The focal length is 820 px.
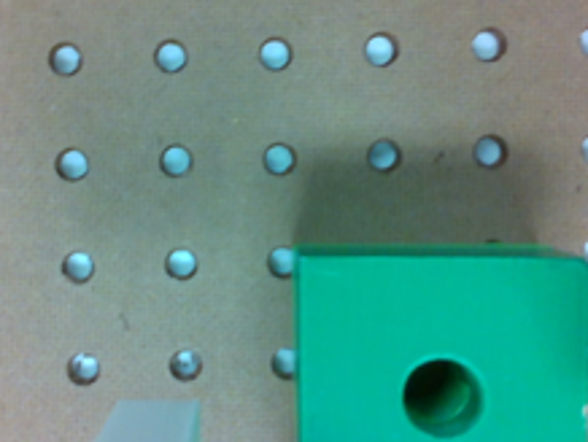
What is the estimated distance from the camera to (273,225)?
20.2 centimetres

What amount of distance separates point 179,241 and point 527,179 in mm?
85

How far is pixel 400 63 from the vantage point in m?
0.200

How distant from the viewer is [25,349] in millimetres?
201

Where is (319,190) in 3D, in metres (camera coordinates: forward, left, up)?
(0.202, -0.006, 0.008)

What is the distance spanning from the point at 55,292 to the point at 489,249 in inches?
4.10

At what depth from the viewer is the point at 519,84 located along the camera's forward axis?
7.95 inches

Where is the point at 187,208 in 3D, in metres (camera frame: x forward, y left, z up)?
(0.200, 0.026, 0.003)

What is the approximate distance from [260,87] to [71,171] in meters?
0.050

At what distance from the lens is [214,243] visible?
20.1 centimetres

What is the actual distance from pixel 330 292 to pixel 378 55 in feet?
0.207

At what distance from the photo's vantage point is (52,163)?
19.8 cm

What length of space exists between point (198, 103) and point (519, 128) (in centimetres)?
7.7

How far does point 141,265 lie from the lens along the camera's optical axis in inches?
7.91

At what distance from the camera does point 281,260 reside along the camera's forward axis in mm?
203

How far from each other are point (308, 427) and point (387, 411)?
17 mm

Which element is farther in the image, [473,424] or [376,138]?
[376,138]

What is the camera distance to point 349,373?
0.174 metres

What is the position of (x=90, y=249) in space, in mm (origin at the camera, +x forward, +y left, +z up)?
(200, 50, -7)

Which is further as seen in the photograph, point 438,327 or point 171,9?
point 171,9
